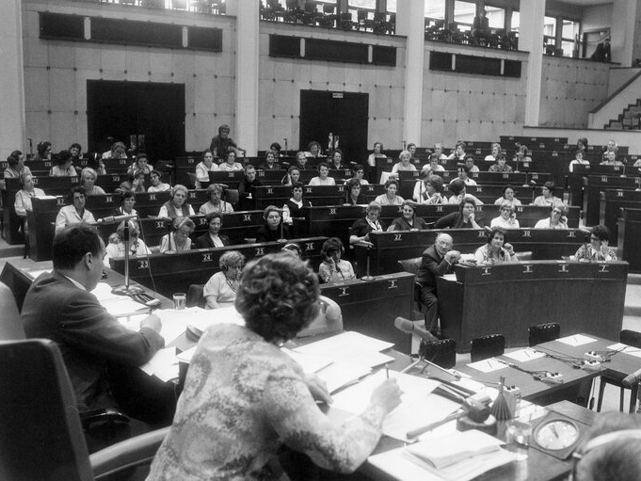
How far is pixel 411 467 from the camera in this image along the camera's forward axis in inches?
80.1

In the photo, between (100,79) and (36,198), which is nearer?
(36,198)

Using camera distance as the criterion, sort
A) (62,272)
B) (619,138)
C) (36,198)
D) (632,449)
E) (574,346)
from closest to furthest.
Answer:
(632,449) < (62,272) < (574,346) < (36,198) < (619,138)

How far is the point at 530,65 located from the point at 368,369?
66.8 ft

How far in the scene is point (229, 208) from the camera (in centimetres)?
982

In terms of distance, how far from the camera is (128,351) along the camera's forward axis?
9.65 feet

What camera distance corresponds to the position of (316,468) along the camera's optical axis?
239 cm

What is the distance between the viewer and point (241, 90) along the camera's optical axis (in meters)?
16.2

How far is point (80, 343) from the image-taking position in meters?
2.92

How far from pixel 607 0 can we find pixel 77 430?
2525 cm

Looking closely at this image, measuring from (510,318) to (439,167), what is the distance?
26.1ft

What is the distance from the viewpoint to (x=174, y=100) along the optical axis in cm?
1563

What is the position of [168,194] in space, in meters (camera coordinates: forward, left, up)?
(10.09, 2.20, 0.67)

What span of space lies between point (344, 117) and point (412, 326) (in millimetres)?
15786

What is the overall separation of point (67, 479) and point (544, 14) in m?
22.5

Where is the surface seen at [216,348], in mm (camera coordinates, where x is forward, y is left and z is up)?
(1924, 289, -299)

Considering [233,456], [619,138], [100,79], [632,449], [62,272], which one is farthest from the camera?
[619,138]

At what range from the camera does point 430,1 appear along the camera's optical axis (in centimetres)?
2125

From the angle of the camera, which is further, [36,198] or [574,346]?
[36,198]

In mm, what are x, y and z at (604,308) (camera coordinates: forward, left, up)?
(7414, -3031, -722)

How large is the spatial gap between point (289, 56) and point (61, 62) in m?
5.36

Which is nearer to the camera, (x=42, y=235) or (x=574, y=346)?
(x=574, y=346)

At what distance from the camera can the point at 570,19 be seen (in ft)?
79.3
